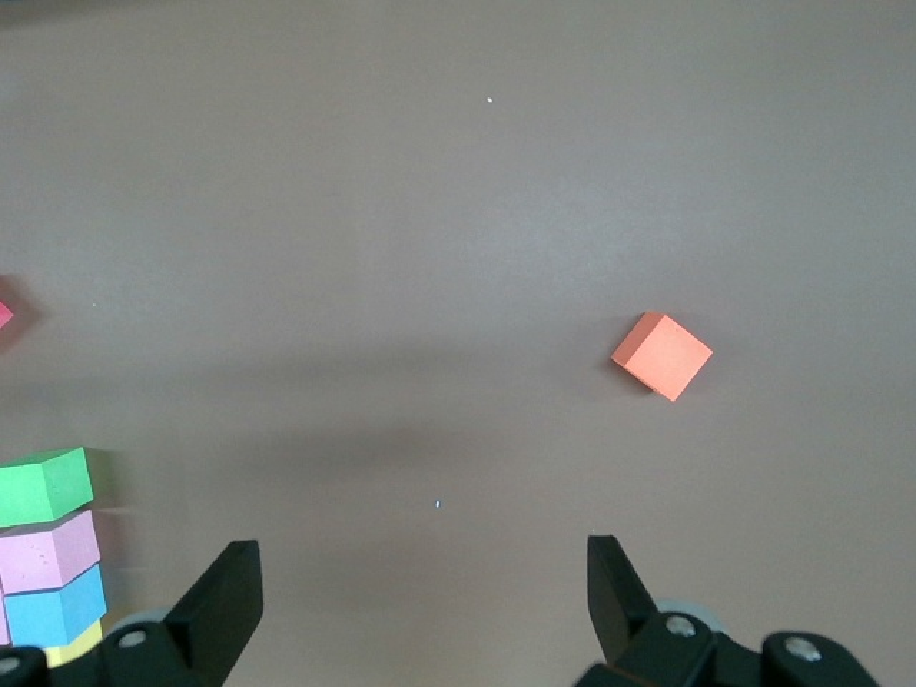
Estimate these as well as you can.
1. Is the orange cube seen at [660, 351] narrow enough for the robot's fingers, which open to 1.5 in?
no
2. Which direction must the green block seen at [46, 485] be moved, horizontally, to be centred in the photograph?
right
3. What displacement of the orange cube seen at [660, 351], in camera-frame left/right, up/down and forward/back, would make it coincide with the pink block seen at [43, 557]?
left by 24 in, down by 8 in, forward by 1 in
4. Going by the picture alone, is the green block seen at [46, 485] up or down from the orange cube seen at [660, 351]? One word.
down
